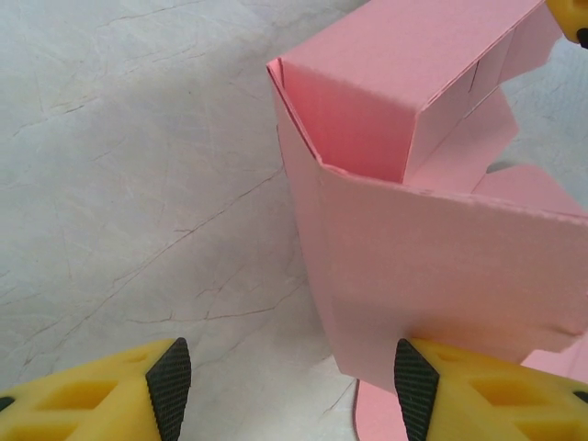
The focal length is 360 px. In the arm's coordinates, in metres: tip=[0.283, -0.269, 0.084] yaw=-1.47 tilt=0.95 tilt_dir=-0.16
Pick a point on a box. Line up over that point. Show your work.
Box: pixel (441, 266)
Where the gripper would land: (237, 372)
Offset right in the image ≈ 0.019 m
Offset up in the image ≈ 0.014 m
Image right, in the arm's axes = (cos(yaw), sin(yaw)) = (cos(-1.47), sin(-1.47)) = (0.101, -0.995)
Image up, in the arm's axes = (-sin(yaw), cos(yaw)) = (0.995, 0.101)
Move = offset right × image right + offset up × image up = 0.019 × (0.101, -0.995) + 0.014 × (0.995, 0.101) = (0.016, -0.017) m
Target = tip + move = (0.283, -0.269) + (0.016, -0.017) = (0.299, -0.286) m
Distance to move = √(0.016² + (-0.017)²) = 0.023 m
Lined up already (within 0.02 m)? 0.023 ≥ 0.02, so no
